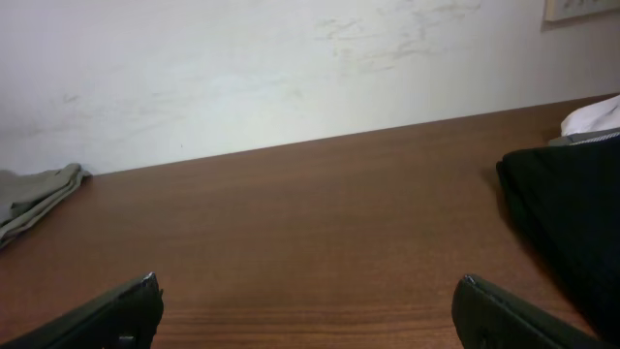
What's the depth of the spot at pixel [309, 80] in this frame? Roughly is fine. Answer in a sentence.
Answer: From the viewpoint of this photo, the spot at pixel [309, 80] is 59 cm away.
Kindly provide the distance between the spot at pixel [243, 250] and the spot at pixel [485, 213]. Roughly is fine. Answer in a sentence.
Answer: The Euclidean distance from the spot at pixel [243, 250] to the spot at pixel [485, 213] measures 30 cm.
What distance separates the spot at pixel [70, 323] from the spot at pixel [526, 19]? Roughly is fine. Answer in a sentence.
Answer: A string stretched from the spot at pixel [70, 323] to the spot at pixel [526, 19] would measure 68 cm.
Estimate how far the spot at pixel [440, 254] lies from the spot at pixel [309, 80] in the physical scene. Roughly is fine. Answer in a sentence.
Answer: From the spot at pixel [309, 80] to the spot at pixel [440, 254] it is 39 cm.
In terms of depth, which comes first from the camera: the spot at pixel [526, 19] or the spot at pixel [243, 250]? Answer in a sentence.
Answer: Of the spot at pixel [526, 19] and the spot at pixel [243, 250], the one in front from the camera's view is the spot at pixel [243, 250].
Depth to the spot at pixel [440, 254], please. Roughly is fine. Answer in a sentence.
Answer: The estimated depth of the spot at pixel [440, 254] from the camera is 33 cm.
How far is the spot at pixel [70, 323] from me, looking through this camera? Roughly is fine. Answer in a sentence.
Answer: Relative to the camera, the spot at pixel [70, 323] sits at a depth of 6 cm.
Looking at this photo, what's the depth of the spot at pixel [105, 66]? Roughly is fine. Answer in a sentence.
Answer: The spot at pixel [105, 66] sits 60 cm from the camera.
